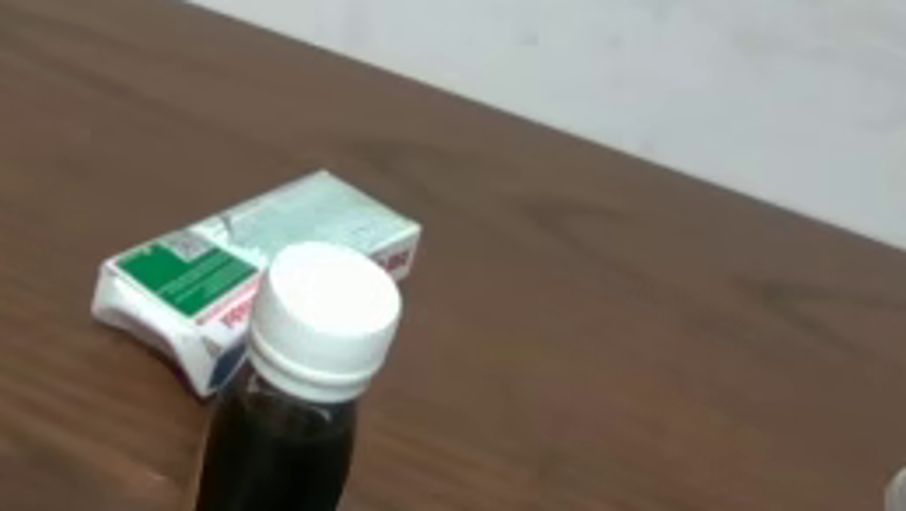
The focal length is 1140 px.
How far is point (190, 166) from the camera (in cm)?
48.2
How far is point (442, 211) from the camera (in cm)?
51.0
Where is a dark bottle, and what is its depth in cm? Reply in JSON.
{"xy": [327, 309], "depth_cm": 23.0}
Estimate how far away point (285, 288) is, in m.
0.230
